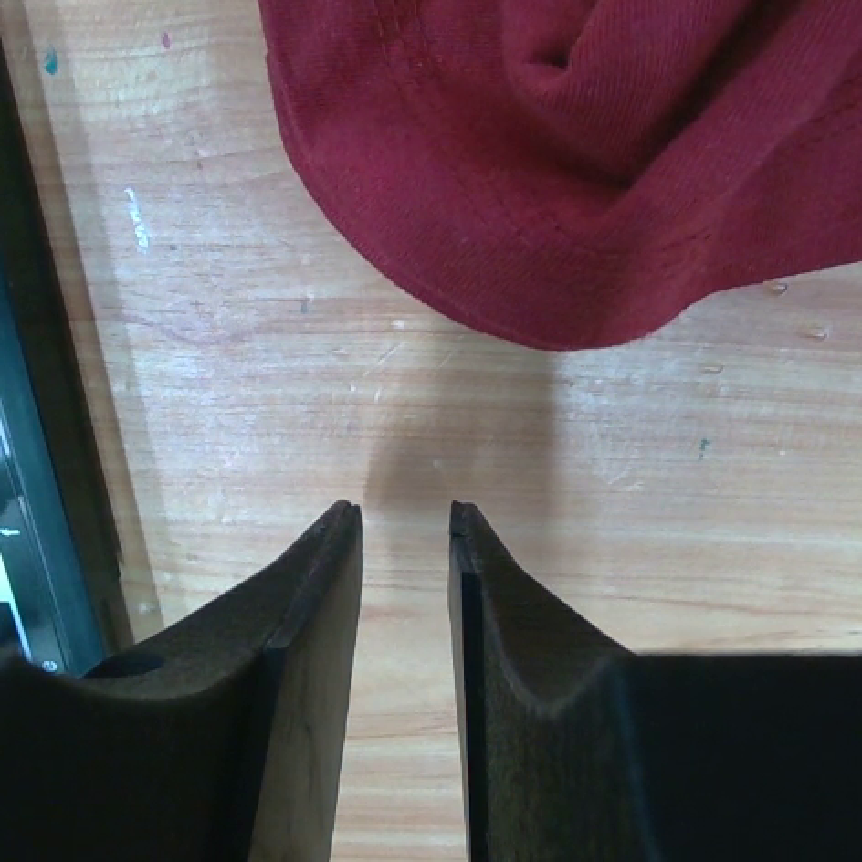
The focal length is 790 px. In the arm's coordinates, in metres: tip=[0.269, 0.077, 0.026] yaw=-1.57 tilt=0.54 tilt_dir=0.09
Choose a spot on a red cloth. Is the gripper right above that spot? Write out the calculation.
Red cloth: at (588, 154)
Going straight down, the gripper lands at: (408, 499)
Error right in the image ≈ 0.028 m
Error up in the image ≈ 0.066 m
Image right, in the arm's axes = (cos(yaw), sin(yaw)) = (cos(-1.57), sin(-1.57)) = (0.001, -1.000)
Image up, in the arm's axes = (-sin(yaw), cos(yaw)) = (1.000, 0.001)
Move = error right × image right + error up × image up = 0.028 × (0.001, -1.000) + 0.066 × (1.000, 0.001) = (0.066, -0.028) m
New position = tip + move = (0.269, 0.077) + (0.066, -0.028) = (0.335, 0.049) m
Distance to move = √(0.066² + (-0.028)²) = 0.072 m
Lined up (within 0.02 m)? 0.072 ≥ 0.02, so no
